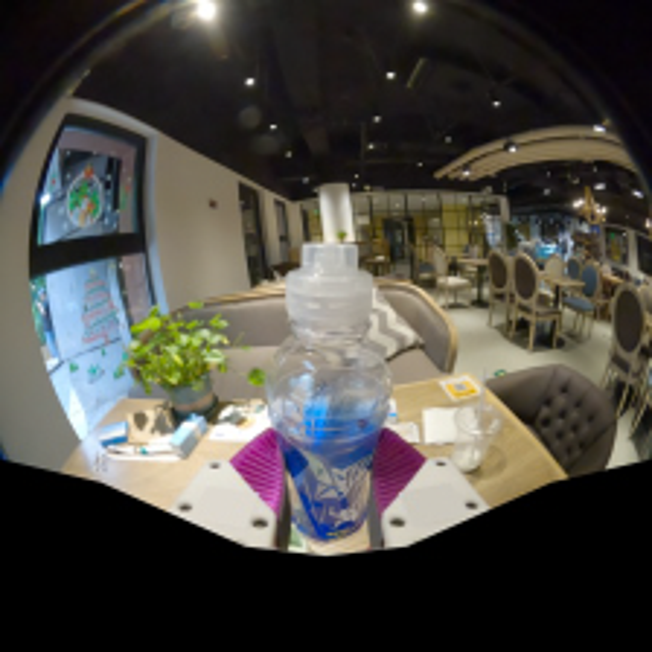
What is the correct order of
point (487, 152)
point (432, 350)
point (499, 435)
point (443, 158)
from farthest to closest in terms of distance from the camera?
1. point (443, 158)
2. point (487, 152)
3. point (432, 350)
4. point (499, 435)

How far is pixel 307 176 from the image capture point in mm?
4666

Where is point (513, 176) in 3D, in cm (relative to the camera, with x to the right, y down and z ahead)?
(396.1, -316.0, 349.9)

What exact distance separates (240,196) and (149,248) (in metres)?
2.199

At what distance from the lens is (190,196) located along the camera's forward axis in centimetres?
200.3

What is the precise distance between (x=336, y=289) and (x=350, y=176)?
221.07 inches

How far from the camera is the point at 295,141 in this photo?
345.6cm

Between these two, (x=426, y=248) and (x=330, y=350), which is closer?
(x=330, y=350)

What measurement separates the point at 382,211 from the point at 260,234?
10.380 ft

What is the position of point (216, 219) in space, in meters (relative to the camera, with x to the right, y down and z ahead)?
(-1.297, -1.228, 2.598)

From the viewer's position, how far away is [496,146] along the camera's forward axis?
246.9 cm

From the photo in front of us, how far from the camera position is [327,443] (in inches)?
3.38

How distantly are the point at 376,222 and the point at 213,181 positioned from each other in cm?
431.8

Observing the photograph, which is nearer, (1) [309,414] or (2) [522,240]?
(1) [309,414]

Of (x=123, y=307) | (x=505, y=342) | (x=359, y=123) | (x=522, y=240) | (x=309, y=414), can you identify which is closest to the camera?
(x=309, y=414)

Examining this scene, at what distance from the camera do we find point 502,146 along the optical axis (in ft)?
7.814

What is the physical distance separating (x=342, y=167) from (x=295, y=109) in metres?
2.388

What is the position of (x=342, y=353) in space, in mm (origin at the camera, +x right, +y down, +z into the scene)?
(5, 11, 92)

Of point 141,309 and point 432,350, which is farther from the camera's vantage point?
point 141,309

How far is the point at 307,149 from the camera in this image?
395.3cm

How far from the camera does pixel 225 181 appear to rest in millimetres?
2772

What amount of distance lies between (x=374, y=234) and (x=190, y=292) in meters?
4.939

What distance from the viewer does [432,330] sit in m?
1.220
